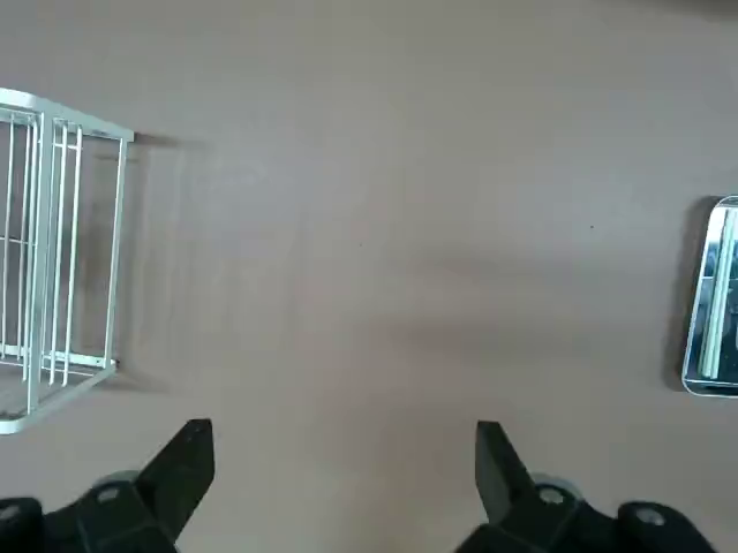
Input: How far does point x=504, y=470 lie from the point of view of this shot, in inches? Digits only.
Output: 4.3
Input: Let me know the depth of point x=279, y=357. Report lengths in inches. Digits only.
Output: 23.6
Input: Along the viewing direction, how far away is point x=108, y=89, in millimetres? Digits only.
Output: 553
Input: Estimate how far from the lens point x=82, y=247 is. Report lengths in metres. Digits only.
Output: 0.577
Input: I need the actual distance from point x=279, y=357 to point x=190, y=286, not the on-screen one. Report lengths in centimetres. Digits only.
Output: 15.0
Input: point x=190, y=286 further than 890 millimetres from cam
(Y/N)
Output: N
